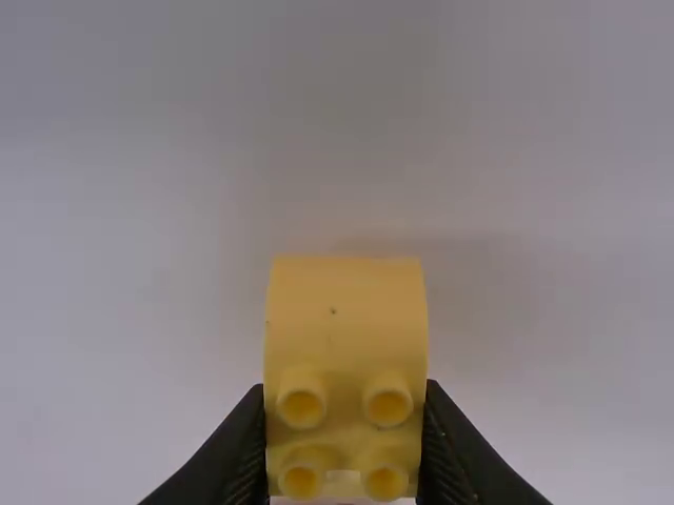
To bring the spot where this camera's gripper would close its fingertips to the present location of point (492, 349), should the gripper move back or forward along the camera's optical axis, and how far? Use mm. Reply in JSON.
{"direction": "forward", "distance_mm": 31}

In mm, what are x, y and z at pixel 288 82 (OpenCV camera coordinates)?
(-13, -40, 93)

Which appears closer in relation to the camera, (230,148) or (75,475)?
(230,148)

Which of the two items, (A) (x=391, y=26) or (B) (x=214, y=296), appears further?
(B) (x=214, y=296)

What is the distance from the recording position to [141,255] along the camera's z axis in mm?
110

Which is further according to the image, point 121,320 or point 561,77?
point 121,320

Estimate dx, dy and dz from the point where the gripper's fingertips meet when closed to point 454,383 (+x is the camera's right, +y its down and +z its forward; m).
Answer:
(0.034, 0.006, 0.036)

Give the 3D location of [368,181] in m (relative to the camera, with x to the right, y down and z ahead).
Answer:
(0.005, -0.019, 0.103)

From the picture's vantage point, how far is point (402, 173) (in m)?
0.103

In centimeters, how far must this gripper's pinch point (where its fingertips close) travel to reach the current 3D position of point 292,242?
4.3

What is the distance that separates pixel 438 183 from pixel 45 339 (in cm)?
12.1

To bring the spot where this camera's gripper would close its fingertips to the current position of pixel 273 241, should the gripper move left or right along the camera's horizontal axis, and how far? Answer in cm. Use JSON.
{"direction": "left", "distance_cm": 2.0}

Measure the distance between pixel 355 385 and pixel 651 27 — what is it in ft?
0.331

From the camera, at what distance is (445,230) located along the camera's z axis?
0.358 feet

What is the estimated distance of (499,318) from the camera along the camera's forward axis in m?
0.121

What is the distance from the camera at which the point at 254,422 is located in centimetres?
7.3

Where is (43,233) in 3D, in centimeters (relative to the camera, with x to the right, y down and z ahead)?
(-7.9, -0.6, 10.7)

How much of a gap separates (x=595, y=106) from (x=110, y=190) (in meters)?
0.120

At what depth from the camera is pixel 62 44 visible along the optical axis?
3.51 inches

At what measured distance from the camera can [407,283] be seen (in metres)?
0.087

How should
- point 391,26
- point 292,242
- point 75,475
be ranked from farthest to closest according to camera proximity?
point 75,475
point 292,242
point 391,26

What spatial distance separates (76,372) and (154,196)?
0.066 meters

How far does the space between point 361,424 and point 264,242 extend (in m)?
0.053

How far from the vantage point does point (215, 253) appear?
0.362 feet

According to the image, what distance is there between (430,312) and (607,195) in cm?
5.6

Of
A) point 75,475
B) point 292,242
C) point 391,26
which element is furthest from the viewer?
point 75,475

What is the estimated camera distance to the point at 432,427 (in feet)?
0.248
